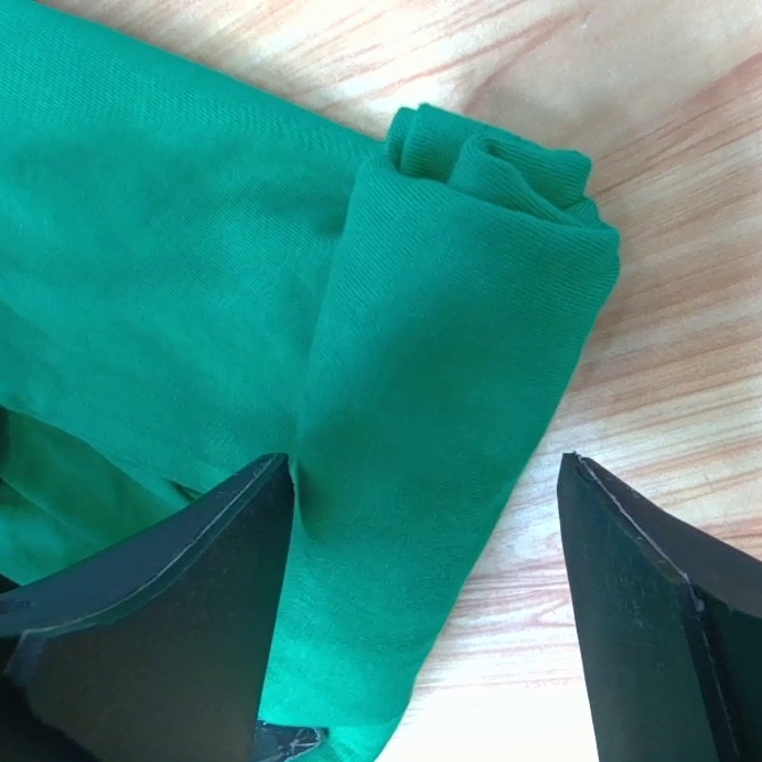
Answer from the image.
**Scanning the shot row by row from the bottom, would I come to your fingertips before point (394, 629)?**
no

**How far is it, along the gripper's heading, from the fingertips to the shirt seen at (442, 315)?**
18 mm

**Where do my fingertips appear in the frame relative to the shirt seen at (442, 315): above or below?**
below

